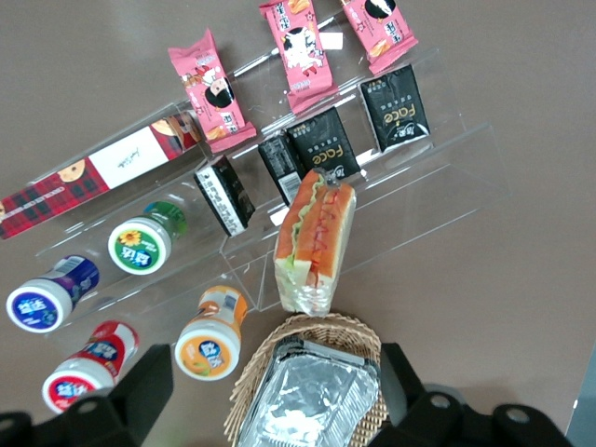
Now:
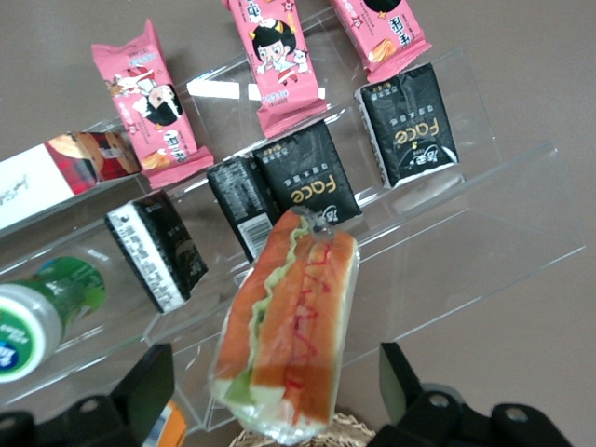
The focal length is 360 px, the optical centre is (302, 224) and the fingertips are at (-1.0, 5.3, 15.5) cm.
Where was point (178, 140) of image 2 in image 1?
[231, 118]
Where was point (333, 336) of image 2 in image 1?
[336, 240]
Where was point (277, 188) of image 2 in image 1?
[303, 154]
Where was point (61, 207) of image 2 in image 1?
[155, 167]
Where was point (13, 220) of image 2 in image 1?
[131, 177]
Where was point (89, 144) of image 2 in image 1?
[175, 125]
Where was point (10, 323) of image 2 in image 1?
[146, 240]
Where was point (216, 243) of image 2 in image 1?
[258, 191]
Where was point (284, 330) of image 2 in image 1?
[310, 237]
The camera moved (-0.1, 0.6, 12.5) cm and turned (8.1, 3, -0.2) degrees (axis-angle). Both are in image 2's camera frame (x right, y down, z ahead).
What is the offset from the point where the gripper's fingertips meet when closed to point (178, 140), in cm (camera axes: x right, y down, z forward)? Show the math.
In image 1: (231, 118)
Lens distortion: small
With the camera's turn undone = (231, 118) rotated by (-8.1, -3, 0.2) degrees = (214, 170)
Parallax in x = 214 - 178 = 36 px
Pixels from centre = 214 - 302 = -88 px
Depth = (focal length * move right - pixels from centre * move ahead) / parallax = (360 * (-0.1) - (-88) * 12.5) / 36 = (-36 - (-1100)) / 36 = 1064 / 36 = 29.6 cm
Right of the camera = (x - centre x) * depth / focal length = (178 - 302) * 29.6 / 360 = -10.2 cm
Down from the camera = (y - centre y) * depth / focal length = (140 - 224) * 29.6 / 360 = -6.9 cm
Offset = (right, down, depth) - fingertips = (-10.2, -6.9, 29.6) - (-1.0, 5.3, 15.5) = (-9.2, -12.2, 14.1) cm
Between the fingers? no
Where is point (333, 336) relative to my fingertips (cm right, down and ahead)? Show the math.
In image 1: (336, 240)
Lens distortion: small
With the camera's turn undone = (336, 240) rotated by (-8.1, -3, 0.2) degrees = (317, 292)
Parallax in y = 292 - 336 = -44 px
Pixels from centre = 292 - 224 = 68 px
Depth = (focal length * move down - pixels from centre * move ahead) / parallax = (360 * 0.6 - 68 * 12.5) / (-44) = (216 - 850) / (-44) = -634 / (-44) = 14.4 cm
Right of the camera = (x - centre x) * depth / focal length = (333 - 302) * 14.4 / 360 = 1.2 cm
Down from the camera = (y - centre y) * depth / focal length = (336 - 224) * 14.4 / 360 = 4.5 cm
Offset = (right, down, depth) - fingertips = (1.2, 4.5, 14.4) - (-1.0, 5.3, 15.5) = (2.2, -0.8, -1.1) cm
Between the fingers? maybe
